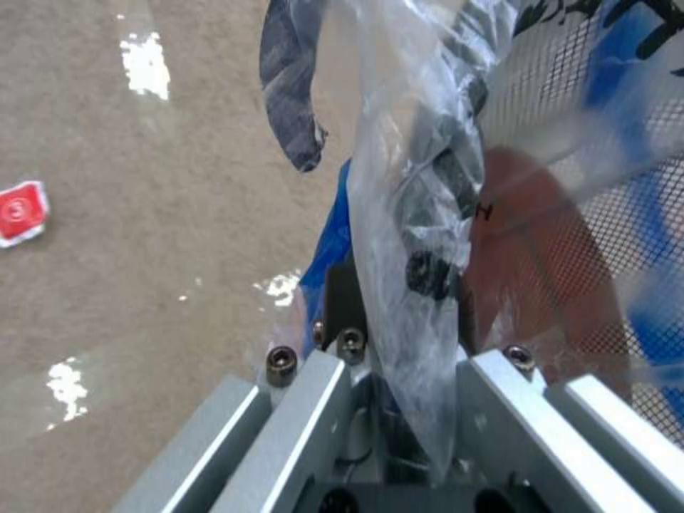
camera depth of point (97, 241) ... 36 centimeters
